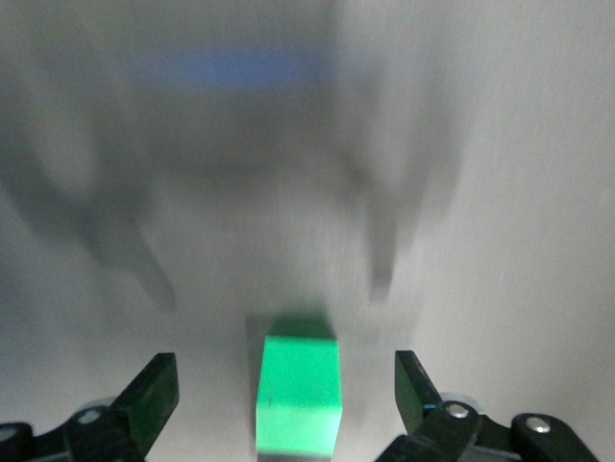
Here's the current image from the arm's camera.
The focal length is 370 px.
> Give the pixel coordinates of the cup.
Not found.
